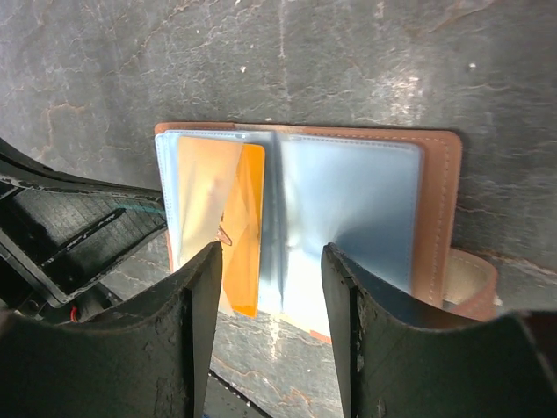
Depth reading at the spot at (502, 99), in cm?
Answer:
10
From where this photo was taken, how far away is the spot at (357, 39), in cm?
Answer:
12
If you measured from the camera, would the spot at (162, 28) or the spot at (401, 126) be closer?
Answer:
spot at (401, 126)
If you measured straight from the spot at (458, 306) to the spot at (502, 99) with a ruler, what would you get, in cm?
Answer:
7
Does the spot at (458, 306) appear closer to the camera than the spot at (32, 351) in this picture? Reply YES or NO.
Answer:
NO
